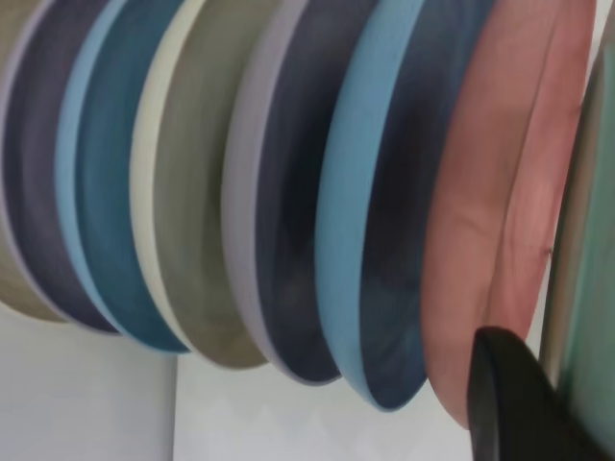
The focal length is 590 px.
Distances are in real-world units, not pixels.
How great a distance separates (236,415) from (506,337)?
363mm

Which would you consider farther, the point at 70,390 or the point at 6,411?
the point at 70,390

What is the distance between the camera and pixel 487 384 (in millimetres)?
110

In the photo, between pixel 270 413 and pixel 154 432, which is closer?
pixel 270 413

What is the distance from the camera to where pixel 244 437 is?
44.9 centimetres

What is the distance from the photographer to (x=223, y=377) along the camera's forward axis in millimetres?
450

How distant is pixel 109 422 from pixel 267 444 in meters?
0.138

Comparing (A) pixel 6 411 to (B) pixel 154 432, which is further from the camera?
(B) pixel 154 432

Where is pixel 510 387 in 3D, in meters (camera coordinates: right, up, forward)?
(0.034, -0.026, 0.102)

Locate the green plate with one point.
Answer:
[598, 289]

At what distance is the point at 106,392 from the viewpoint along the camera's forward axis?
479 mm

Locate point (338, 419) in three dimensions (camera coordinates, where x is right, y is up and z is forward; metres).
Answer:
(0.017, -0.128, 0.415)

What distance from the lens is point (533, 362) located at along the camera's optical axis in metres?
0.111

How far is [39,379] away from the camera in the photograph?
1.460 feet

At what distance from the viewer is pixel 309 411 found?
0.423 meters

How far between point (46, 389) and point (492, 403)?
0.426m

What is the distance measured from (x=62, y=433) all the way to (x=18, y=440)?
3.5 cm

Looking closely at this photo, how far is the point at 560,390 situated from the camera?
110 millimetres

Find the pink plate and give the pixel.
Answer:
[500, 212]
